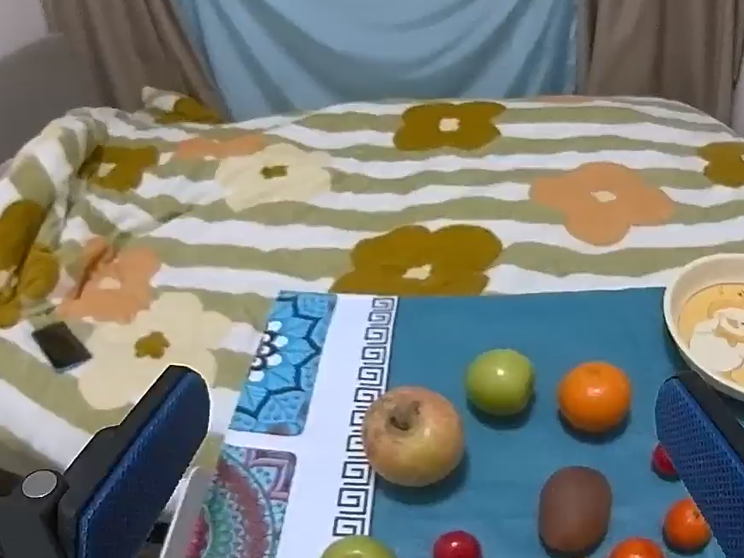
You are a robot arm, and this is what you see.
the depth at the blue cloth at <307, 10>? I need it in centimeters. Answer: 156.6 centimetres
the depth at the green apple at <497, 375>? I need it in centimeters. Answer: 38.3 centimetres
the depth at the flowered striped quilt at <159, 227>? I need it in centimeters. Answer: 102.1 centimetres
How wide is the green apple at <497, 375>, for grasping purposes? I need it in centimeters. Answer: 5.2 centimetres
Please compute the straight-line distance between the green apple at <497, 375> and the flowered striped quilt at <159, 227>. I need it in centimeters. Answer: 90.5 centimetres
